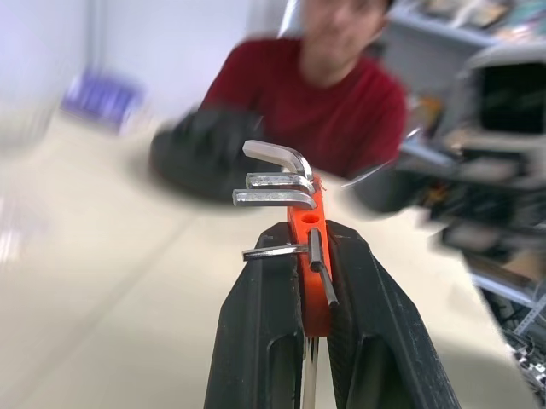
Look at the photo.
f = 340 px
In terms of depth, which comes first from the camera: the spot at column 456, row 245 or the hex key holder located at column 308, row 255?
the hex key holder located at column 308, row 255
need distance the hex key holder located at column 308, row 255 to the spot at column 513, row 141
14cm
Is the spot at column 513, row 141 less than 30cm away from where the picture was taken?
yes
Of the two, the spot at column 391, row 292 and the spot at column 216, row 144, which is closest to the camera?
the spot at column 391, row 292
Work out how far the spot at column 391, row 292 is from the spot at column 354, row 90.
75cm
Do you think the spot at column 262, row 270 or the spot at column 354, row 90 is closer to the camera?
the spot at column 262, row 270
